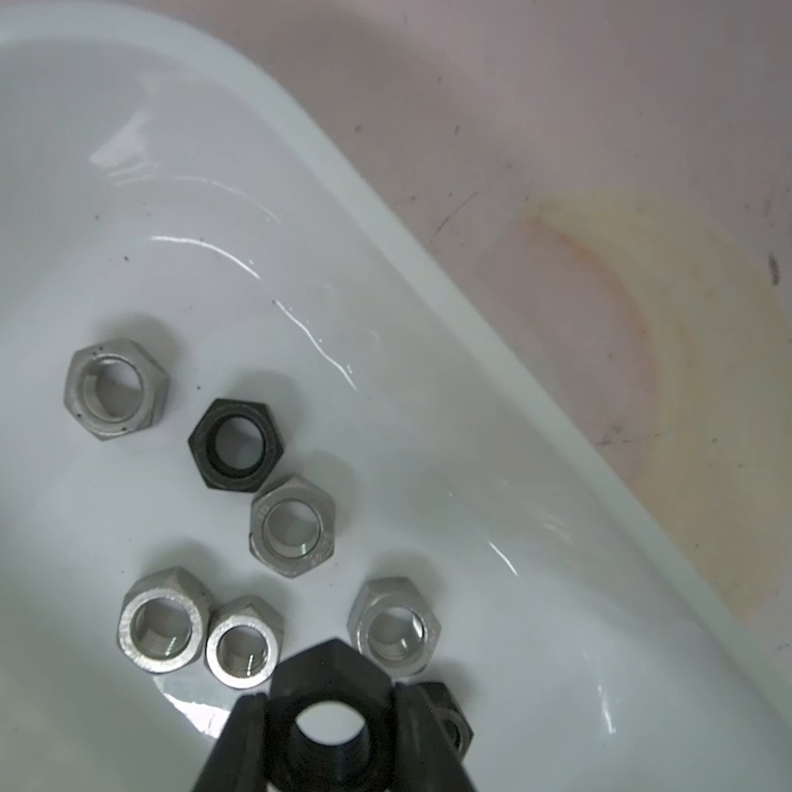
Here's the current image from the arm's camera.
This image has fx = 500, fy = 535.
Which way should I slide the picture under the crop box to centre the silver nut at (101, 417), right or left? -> right
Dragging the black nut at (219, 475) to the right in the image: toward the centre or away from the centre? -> toward the centre
